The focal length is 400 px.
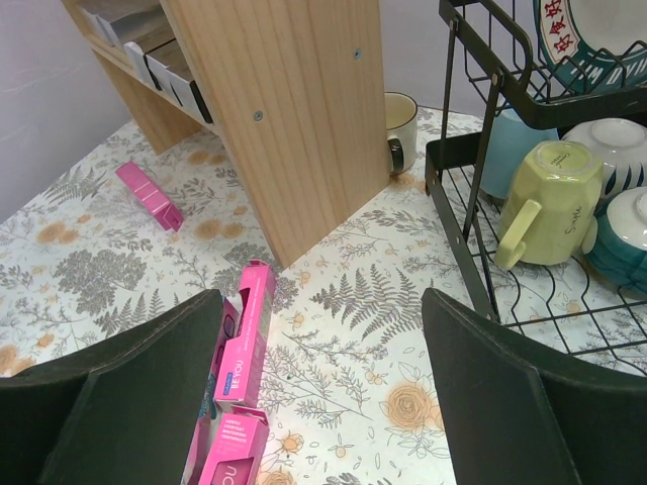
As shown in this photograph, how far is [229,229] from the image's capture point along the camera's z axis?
57.1cm

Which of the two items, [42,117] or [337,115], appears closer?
[337,115]

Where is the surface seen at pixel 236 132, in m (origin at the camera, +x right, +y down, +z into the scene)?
(-0.078, -0.102, 0.354)

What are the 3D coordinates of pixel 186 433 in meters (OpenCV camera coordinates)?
(-0.039, 0.053, 0.112)

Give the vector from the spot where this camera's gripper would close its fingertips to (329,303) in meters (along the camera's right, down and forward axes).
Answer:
(0.007, 0.047, 0.318)

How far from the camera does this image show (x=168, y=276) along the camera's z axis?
53.6cm

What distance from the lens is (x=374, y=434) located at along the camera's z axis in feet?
1.216

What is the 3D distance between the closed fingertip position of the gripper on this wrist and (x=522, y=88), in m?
0.198

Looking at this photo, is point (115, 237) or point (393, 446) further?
point (115, 237)

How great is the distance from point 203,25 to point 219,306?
0.237m

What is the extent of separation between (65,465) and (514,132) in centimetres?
46.0

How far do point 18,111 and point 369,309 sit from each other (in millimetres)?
710

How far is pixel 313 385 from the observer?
410 millimetres

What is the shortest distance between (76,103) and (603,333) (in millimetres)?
919

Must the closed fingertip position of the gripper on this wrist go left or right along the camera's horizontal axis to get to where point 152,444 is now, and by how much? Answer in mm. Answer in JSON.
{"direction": "left", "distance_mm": 38}

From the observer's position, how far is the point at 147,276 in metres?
0.543

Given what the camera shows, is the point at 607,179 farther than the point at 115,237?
No

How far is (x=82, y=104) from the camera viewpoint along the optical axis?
77.8 centimetres

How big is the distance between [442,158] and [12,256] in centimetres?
66.1

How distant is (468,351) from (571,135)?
0.483 m

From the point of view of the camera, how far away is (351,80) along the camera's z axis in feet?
1.359

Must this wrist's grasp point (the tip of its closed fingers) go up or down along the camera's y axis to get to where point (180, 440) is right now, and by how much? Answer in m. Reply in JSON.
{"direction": "down", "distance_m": 0.033}

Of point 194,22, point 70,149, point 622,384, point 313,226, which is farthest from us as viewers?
point 70,149

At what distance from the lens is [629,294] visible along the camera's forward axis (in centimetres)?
39.6

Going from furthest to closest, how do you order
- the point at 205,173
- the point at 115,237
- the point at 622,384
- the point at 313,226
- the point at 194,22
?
the point at 205,173 > the point at 115,237 > the point at 313,226 > the point at 194,22 > the point at 622,384

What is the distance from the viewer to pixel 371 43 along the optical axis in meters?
0.407

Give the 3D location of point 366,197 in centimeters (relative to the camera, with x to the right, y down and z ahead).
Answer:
(5.9, -6.8, 54.8)
